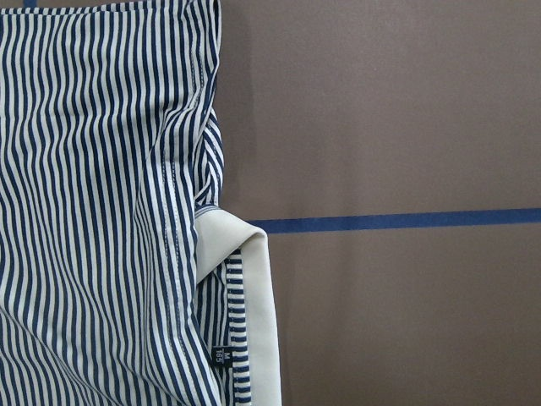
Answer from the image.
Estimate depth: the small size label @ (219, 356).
25.9 centimeters
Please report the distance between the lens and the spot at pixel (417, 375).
26.3 centimeters
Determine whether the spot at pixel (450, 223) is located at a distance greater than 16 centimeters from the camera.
Yes
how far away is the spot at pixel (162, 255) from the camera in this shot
24.3 centimeters
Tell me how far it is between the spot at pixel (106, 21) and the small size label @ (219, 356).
23.9 centimeters
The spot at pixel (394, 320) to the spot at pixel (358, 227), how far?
6.7 centimeters
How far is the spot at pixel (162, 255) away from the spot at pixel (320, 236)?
10.4 centimeters
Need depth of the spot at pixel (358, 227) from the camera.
26.6 centimeters
